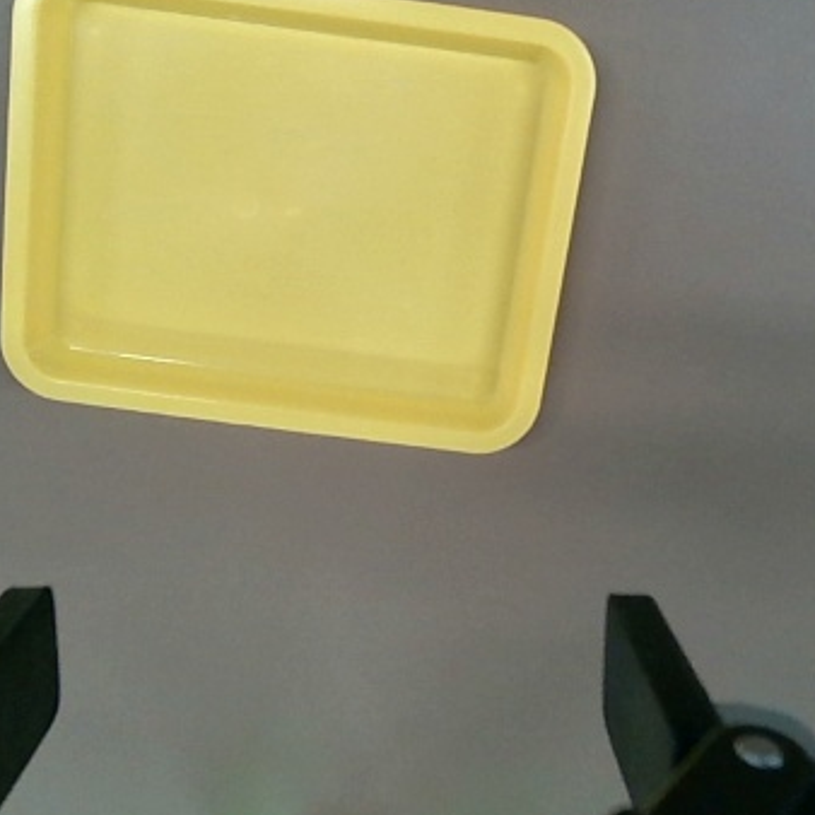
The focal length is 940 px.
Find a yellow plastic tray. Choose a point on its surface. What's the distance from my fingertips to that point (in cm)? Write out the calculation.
Where the fingertips would meet: at (342, 615), depth ≈ 16.4 cm
Yellow plastic tray: at (292, 198), depth ≈ 57.2 cm
Forward = object depth − fingertip depth = 57.2 − 16.4 = 40.8 cm
Right of the fingertips ≈ -5.7 cm
Down from the fingertips ≈ -10.7 cm
Distance = √(forward² + right² + down²) = √(40.8² + (-5.7)² + (-10.7)²) = 42.6 cm
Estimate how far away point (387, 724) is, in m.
0.649
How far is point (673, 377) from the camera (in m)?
0.593
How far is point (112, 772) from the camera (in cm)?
66.1
